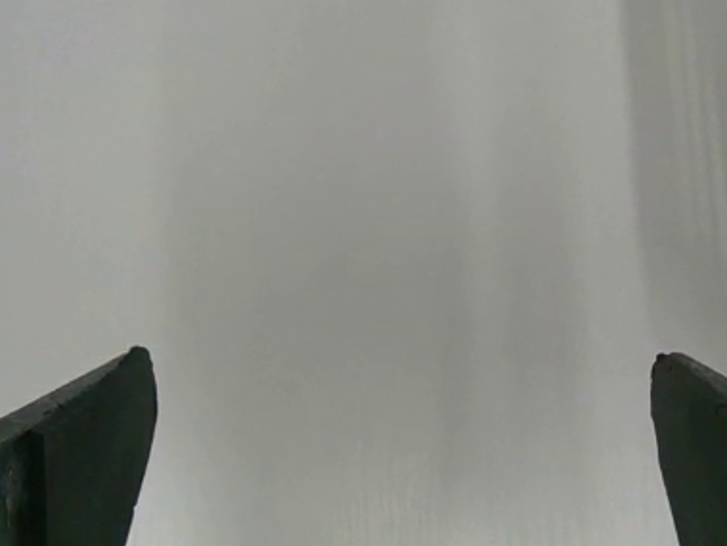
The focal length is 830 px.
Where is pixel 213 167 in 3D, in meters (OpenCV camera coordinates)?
(-0.062, -0.044, 0.348)

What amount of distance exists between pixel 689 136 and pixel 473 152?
0.082m

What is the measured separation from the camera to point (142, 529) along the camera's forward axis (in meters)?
0.329

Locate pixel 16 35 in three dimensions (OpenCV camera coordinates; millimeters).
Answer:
(-156, -107, 382)

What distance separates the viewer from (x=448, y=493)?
11.95 inches

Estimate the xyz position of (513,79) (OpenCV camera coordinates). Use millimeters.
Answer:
(60, -77, 324)

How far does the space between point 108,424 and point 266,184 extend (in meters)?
0.222

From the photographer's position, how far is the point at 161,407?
336 mm

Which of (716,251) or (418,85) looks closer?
(716,251)

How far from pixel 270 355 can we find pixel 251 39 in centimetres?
13.4

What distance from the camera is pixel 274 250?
33.5 centimetres

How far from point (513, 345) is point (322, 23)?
6.14 inches

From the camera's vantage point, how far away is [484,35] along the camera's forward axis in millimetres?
330

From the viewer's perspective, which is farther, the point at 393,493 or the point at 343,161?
the point at 343,161

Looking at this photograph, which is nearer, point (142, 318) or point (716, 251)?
point (716, 251)

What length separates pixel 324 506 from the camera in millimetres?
313

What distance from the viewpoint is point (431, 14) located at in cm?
33.7

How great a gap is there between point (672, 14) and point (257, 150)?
0.175 meters

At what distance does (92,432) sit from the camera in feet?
0.399

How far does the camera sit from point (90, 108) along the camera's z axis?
366 mm

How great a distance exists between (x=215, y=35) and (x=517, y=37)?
0.424 feet
